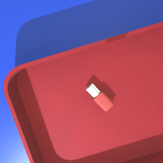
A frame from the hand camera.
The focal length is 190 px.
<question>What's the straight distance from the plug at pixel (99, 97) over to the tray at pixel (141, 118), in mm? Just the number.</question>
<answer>71</answer>
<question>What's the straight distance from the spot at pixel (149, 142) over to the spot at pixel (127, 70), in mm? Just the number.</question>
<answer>110</answer>
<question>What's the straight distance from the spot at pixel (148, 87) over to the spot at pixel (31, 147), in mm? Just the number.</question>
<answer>171</answer>
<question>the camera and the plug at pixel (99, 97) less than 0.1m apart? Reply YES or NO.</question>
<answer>NO</answer>
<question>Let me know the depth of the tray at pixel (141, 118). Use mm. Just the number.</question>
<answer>259</answer>
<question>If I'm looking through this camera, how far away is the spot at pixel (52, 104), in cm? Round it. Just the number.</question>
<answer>24</answer>
